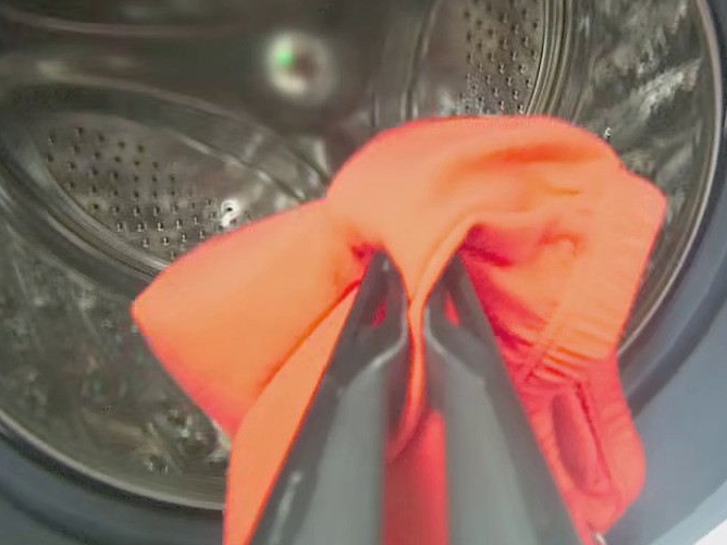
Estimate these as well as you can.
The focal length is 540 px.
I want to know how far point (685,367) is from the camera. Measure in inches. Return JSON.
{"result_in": 10.2}
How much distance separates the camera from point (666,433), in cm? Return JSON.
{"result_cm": 25.3}
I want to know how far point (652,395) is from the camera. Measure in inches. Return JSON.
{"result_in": 10.6}
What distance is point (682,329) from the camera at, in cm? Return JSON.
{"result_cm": 26.6}
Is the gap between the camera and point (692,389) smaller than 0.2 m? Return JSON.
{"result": false}
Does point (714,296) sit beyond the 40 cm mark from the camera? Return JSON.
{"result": false}
